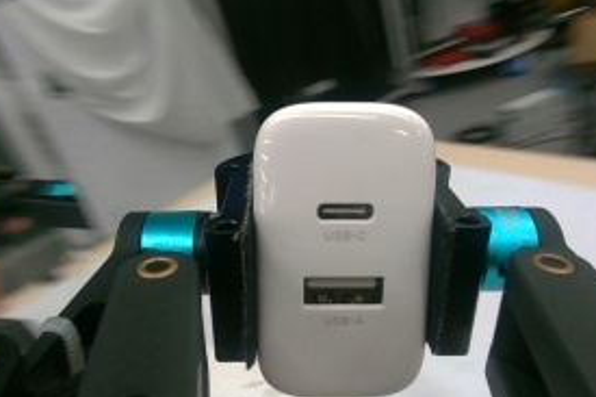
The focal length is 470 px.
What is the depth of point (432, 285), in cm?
9.4
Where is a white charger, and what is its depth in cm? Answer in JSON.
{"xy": [343, 159], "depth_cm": 9.0}
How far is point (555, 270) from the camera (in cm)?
7.3
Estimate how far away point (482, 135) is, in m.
2.028
